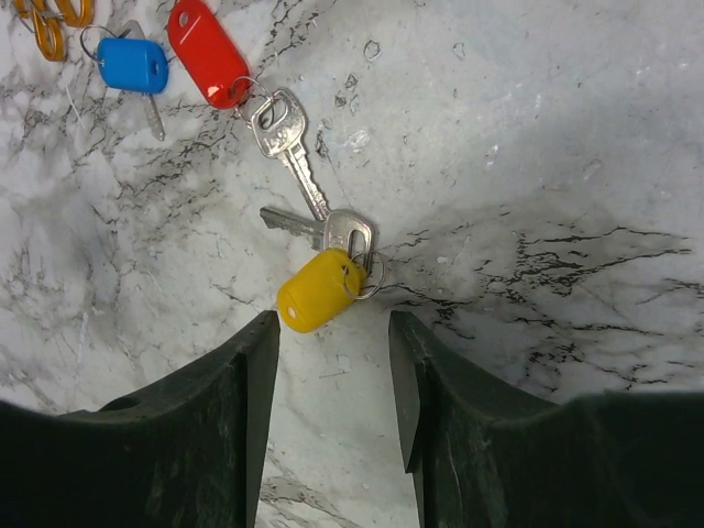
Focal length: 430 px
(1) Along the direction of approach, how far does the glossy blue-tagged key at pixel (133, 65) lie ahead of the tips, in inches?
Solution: About 4in
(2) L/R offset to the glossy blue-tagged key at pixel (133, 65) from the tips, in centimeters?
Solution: Left by 9cm
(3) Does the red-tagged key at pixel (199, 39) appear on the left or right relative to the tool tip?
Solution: Left
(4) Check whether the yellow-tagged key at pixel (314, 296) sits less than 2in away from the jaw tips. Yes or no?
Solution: Yes
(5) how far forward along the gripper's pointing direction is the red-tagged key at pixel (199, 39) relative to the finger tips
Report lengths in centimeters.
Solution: About 9cm
